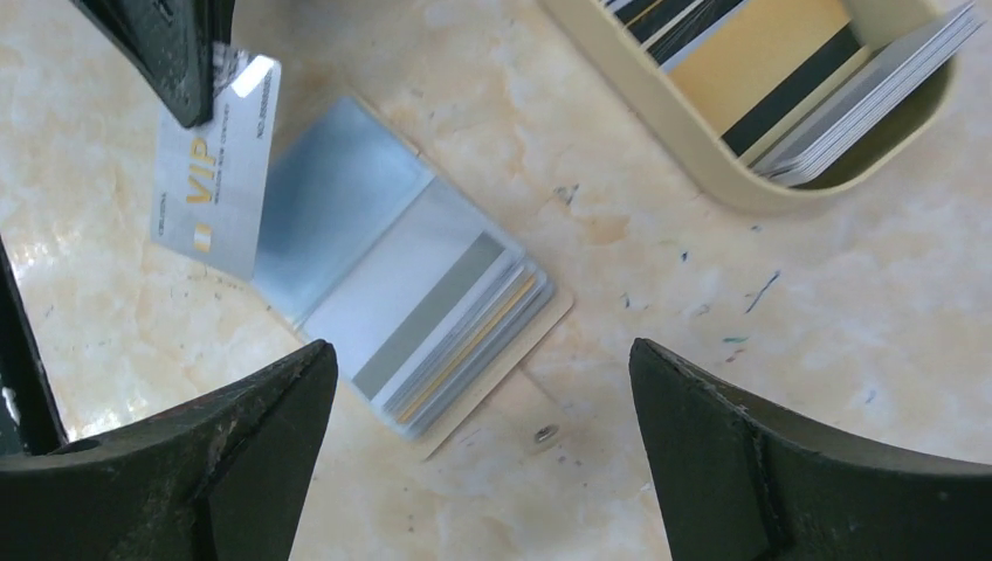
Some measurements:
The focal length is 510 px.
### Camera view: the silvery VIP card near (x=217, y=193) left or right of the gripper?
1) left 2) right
1

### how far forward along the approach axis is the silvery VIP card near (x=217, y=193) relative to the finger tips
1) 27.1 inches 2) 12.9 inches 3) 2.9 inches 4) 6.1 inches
3

